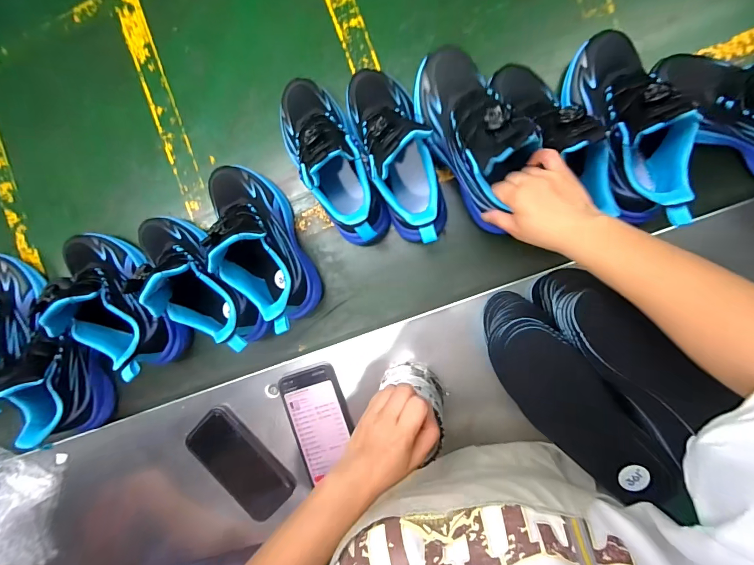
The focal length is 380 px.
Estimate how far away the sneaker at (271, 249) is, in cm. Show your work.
Edge pixels: (221, 166), (289, 330)
True size parallel to the image plane ~ 22.5 cm
Size in pixels = sqrt((289 - 221)**2 + (330 - 166)**2) = 178 px
Distance = focal length * true size / size in pixels = 380 * 22.5 / 178 = 48.0 cm
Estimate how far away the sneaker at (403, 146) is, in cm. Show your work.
Edge pixels: (368, 68), (434, 242)
True size parallel to the image plane ~ 22.4 cm
Size in pixels = sqrt((434 - 368)**2 + (242 - 68)**2) = 186 px
Distance = focal length * true size / size in pixels = 380 * 22.4 / 186 = 45.8 cm
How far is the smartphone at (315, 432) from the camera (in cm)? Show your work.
Edge pixels: (286, 376), (322, 478)
True size parallel to the image plane ~ 14.8 cm
Size in pixels = sqrt((322 - 286)**2 + (478 - 376)**2) = 108 px
Distance = focal length * true size / size in pixels = 380 * 14.8 / 108 = 52.1 cm
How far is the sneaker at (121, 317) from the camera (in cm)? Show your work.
Edge pixels: (63, 257), (191, 338)
True size parallel to the image plane ~ 20.3 cm
Size in pixels = sqrt((191 - 63)**2 + (338 - 257)**2) = 151 px
Distance = focal length * true size / size in pixels = 380 * 20.3 / 151 = 51.1 cm
